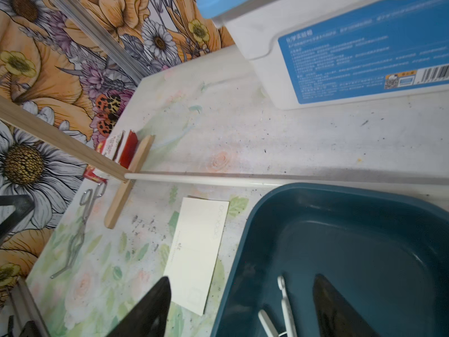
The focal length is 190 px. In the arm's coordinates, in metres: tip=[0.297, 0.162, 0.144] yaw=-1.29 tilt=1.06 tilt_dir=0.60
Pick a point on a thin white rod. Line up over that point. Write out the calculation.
Thin white rod: at (438, 192)
Spot straight below the gripper: (303, 287)
Gap right in the picture: about 0.130 m
Gap up in the picture: about 0.069 m
Picture right, in the arm's axes = (cos(yaw), sin(yaw)) = (cos(-1.29), sin(-1.29)) = (0.277, -0.961)
Picture up, in the arm's axes = (-sin(yaw), cos(yaw)) = (0.961, 0.277)
Move = gap right * picture right + gap up * picture up = 0.130 * (0.277, -0.961) + 0.069 * (0.961, 0.277) = (0.102, -0.106) m
Target = tip + move = (0.297, 0.162) + (0.102, -0.106) = (0.399, 0.056) m
Distance to move = sqrt(0.102^2 + (-0.106)^2) = 0.147 m
Already lined up (within 0.02 m)? 0.147 >= 0.02, so no
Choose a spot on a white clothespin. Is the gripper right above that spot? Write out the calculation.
White clothespin: at (266, 322)
Spot straight below the gripper: (303, 287)
Gap right in the picture: about -0.040 m
Gap up in the picture: about -0.029 m
Picture right, in the arm's axes = (cos(yaw), sin(yaw)) = (cos(-1.29), sin(-1.29)) = (0.277, -0.961)
Picture up, in the arm's axes = (-sin(yaw), cos(yaw)) = (0.961, 0.277)
Move = gap right * picture right + gap up * picture up = -0.040 * (0.277, -0.961) + (-0.029) * (0.961, 0.277) = (-0.039, 0.030) m
Target = tip + move = (0.297, 0.162) + (-0.039, 0.030) = (0.258, 0.192) m
Distance to move = sqrt((-0.039)^2 + 0.030^2) = 0.049 m
Lined up (within 0.02 m)? 0.049 >= 0.02, so no
